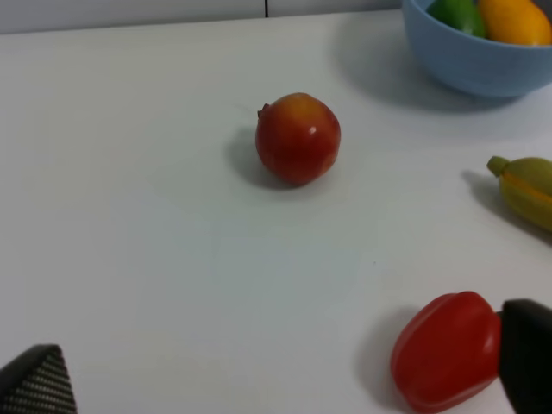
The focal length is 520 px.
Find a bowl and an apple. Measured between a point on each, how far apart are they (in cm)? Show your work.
Bowl: pixel (479, 65), depth ≈ 45.8 cm
Apple: pixel (297, 139), depth ≈ 42.5 cm
Offset in the image plane ≈ 17.2 cm
Depth offset = 45.8 − 42.5 = 3.3 cm
Straight-line distance = √(offset in the image plane² + depth offset²) = √(17.2² + 3.3²) = 17.5 cm
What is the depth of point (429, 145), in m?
0.497
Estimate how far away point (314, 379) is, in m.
0.348
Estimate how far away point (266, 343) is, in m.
0.365
